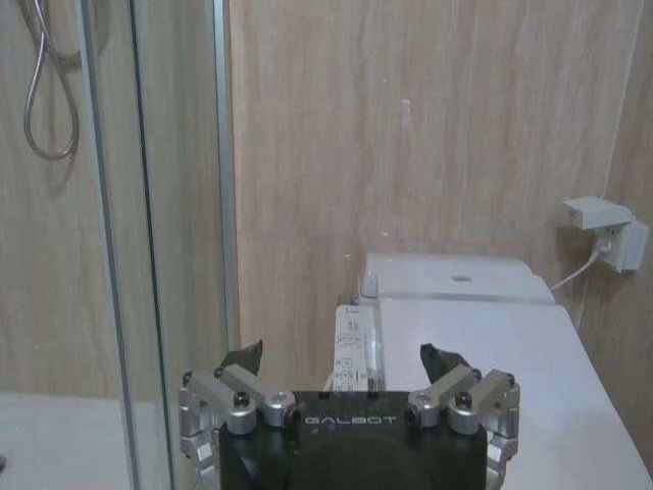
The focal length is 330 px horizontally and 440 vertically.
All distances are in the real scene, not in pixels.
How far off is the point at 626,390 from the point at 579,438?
0.511 m

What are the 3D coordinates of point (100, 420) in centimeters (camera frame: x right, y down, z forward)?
(-72.5, 41.3, 104.6)

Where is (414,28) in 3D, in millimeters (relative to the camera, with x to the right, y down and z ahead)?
(229, -438, 882)

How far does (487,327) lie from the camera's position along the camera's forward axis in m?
0.632

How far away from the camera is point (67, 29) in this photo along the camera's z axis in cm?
91.2

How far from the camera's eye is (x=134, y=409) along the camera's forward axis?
52.3 cm

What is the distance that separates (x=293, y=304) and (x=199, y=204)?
0.345m

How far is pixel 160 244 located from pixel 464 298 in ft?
1.956

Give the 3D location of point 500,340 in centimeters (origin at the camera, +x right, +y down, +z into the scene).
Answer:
(32.4, 13.3, 62.2)

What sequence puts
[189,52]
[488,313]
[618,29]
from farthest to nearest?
1. [618,29]
2. [189,52]
3. [488,313]

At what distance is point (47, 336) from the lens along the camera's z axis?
104.7 centimetres

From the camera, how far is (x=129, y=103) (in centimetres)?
52.2

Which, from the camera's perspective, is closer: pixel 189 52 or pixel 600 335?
pixel 189 52

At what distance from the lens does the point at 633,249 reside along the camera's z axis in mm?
832

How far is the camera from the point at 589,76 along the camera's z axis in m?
0.853

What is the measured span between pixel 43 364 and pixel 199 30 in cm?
95.1

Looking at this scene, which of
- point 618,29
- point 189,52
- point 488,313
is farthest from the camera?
point 618,29

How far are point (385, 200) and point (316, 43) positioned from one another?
37.3 centimetres

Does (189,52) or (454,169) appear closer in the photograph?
(189,52)

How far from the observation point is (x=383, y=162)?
93.5cm

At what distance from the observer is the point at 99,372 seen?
1065 millimetres

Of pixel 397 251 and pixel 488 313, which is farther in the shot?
pixel 397 251

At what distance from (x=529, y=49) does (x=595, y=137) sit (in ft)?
0.816
